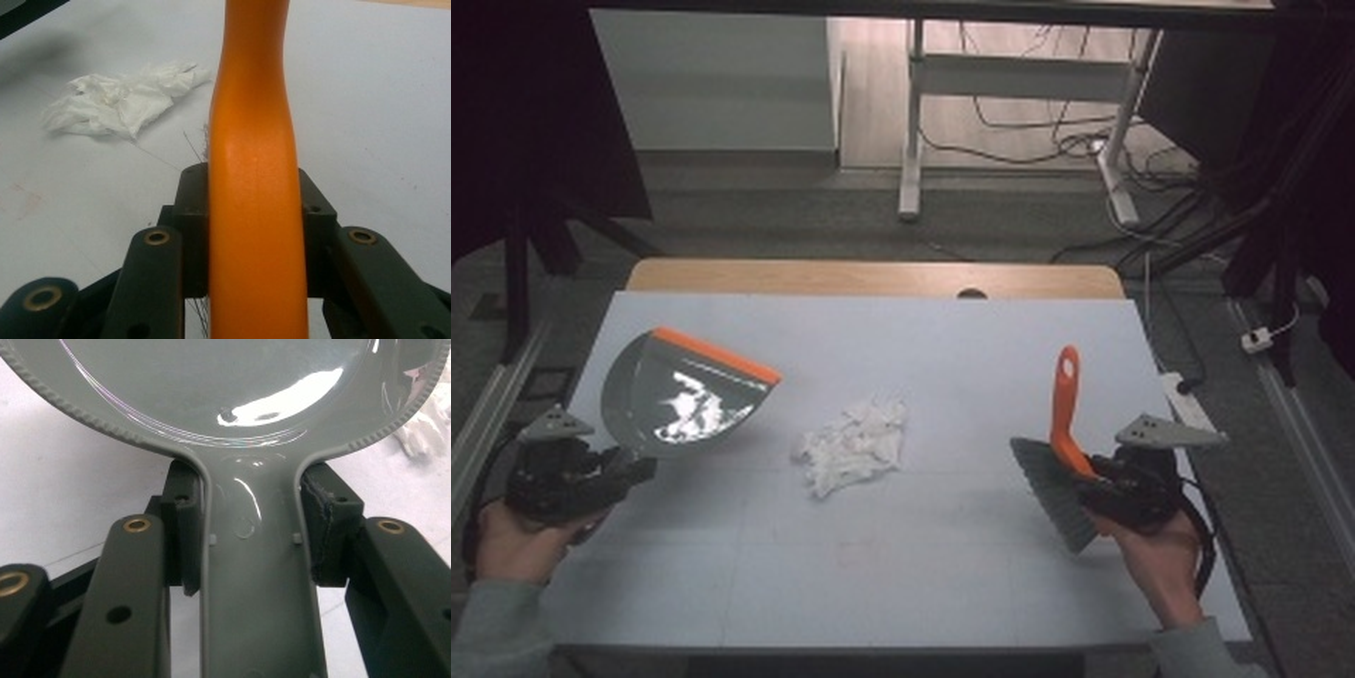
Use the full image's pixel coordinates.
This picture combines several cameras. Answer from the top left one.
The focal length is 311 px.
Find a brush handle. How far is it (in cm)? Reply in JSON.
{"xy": [255, 170], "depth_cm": 7.8}
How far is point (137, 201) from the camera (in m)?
0.237
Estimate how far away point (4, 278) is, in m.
0.218
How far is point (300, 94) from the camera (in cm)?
27.6
